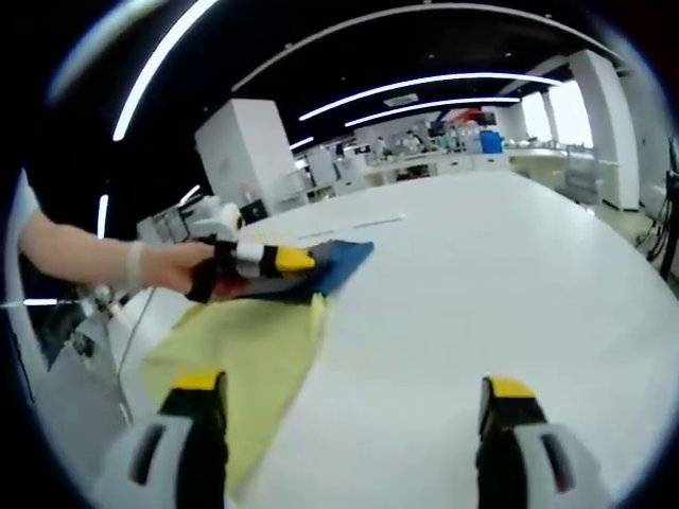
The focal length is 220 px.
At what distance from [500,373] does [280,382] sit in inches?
6.81

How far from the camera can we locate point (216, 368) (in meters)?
0.205

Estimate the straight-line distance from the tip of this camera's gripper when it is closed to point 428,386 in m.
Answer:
0.047

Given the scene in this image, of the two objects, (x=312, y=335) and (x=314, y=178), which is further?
(x=314, y=178)

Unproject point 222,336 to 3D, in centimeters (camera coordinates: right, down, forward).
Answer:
(-17.4, 9.0, 25.9)

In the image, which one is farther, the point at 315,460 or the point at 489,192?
the point at 489,192

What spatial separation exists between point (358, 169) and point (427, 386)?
2421mm

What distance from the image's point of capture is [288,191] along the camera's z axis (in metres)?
2.834

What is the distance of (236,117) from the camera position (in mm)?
2144

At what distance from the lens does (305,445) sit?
115 mm

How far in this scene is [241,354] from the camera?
0.216 meters

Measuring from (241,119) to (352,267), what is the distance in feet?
10.252

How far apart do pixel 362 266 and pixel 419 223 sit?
0.175 m

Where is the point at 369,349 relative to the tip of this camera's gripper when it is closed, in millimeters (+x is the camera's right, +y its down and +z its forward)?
(6, 12, 55)

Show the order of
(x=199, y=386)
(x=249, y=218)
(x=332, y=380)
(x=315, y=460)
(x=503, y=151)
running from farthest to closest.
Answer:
(x=249, y=218) > (x=503, y=151) > (x=332, y=380) > (x=315, y=460) > (x=199, y=386)

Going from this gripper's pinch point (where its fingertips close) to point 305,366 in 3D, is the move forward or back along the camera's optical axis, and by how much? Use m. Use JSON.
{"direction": "forward", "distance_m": 0.052}

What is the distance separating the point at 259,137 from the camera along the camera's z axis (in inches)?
98.60

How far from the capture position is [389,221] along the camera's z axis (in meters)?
0.489

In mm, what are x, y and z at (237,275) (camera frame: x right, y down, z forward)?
(-154, 6, 277)

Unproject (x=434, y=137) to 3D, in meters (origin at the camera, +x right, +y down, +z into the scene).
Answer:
(2.222, -3.520, 4.802)

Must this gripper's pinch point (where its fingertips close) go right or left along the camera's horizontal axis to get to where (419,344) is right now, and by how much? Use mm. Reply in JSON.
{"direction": "right", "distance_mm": 45}

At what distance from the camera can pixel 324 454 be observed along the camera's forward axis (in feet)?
0.351

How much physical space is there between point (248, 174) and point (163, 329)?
2.749 m

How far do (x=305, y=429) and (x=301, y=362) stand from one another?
0.218ft

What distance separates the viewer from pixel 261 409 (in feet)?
0.485

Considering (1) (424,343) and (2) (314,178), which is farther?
(2) (314,178)

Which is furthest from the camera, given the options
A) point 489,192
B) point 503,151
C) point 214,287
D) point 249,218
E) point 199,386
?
point 249,218
